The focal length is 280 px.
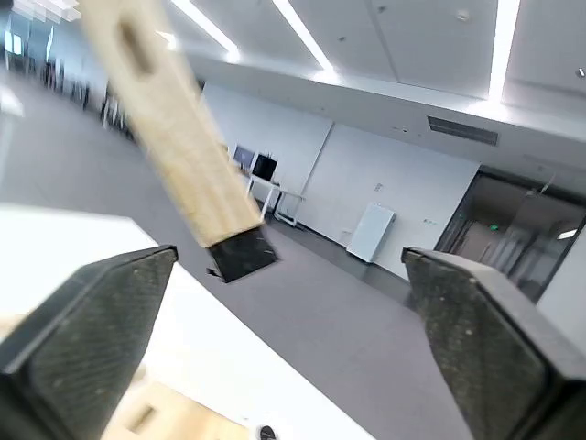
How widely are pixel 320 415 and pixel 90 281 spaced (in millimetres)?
450

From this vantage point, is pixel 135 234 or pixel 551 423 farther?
pixel 135 234

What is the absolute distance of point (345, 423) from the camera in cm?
42.5

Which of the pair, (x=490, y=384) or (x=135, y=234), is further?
(x=135, y=234)

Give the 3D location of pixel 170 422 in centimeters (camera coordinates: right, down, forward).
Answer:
(-12.6, 19.4, 29.1)

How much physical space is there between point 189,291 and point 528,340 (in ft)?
1.962

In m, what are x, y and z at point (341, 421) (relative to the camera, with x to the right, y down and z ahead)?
(0.076, 0.281, 0.425)

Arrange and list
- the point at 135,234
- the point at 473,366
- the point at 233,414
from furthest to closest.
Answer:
1. the point at 135,234
2. the point at 233,414
3. the point at 473,366

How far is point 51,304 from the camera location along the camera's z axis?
55mm

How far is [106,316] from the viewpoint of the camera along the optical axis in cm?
6.4

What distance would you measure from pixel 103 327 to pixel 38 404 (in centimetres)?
1.8

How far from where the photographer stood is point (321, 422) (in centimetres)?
41.0

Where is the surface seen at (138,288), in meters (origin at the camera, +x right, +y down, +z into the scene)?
(-0.043, 0.014, 0.078)

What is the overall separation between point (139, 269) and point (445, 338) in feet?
0.281

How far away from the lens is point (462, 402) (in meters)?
0.068

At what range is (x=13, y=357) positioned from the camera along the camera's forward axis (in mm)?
44

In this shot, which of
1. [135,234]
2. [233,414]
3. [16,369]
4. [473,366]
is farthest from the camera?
[135,234]

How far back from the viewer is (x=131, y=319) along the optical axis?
75mm

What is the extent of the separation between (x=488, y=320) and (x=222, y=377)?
0.426 m

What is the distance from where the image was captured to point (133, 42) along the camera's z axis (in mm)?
129

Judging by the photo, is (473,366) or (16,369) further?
(473,366)

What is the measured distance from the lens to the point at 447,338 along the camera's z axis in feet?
0.242

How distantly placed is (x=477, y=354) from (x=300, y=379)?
18.27 inches
